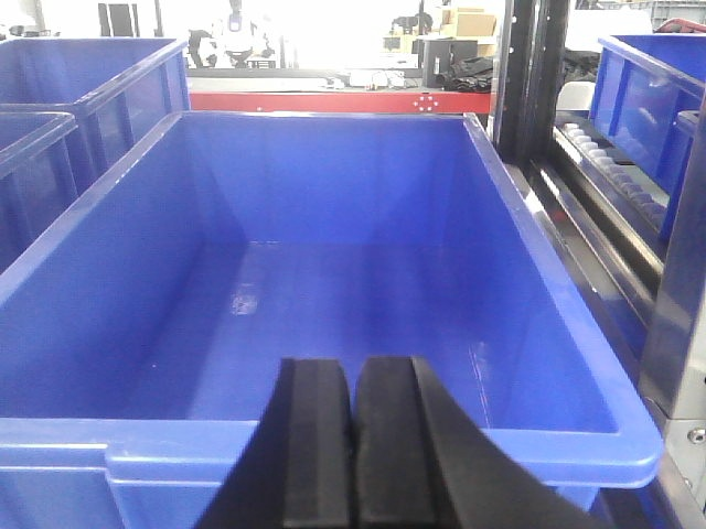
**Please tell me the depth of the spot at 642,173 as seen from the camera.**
0.910 m

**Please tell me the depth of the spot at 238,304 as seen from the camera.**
0.592 m

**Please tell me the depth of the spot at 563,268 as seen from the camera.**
0.356 m

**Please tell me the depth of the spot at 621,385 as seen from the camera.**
0.264 m

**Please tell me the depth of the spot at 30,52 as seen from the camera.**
1.031 m

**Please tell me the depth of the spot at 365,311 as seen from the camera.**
0.584 m

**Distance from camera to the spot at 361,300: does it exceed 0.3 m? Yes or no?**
yes

